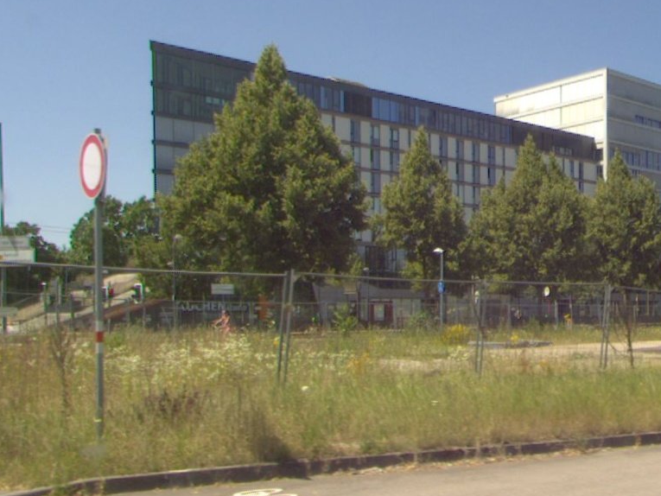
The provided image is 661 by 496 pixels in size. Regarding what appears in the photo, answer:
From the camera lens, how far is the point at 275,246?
4463cm

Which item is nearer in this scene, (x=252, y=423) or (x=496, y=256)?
(x=252, y=423)

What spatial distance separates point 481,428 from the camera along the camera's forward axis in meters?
9.79

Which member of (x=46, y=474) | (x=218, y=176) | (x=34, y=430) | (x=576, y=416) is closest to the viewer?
(x=46, y=474)

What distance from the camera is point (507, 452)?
31.1 feet

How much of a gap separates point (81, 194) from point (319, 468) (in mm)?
3459

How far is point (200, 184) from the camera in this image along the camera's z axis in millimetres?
44579

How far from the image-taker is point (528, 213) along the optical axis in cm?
5456

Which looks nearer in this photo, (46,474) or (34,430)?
(46,474)

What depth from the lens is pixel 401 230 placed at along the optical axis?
50245 millimetres

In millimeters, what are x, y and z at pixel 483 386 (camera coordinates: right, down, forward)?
(1967, 1727, 10841)

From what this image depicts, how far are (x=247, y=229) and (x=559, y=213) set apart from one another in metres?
21.7

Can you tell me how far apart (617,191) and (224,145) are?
32.0 meters

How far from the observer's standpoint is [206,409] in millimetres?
9098

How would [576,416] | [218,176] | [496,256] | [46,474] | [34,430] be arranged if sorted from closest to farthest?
[46,474] → [34,430] → [576,416] → [218,176] → [496,256]

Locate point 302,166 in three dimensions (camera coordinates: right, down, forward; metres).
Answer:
(-1.18, -3.82, 43.70)

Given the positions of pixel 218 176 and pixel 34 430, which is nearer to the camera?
pixel 34 430

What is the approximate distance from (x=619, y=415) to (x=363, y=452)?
369 centimetres

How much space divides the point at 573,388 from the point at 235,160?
3372cm

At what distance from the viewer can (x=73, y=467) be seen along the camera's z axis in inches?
325

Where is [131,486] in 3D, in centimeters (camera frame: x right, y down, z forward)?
(-175, 208, 814)

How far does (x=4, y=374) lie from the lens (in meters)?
10.6

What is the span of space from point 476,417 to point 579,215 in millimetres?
47925
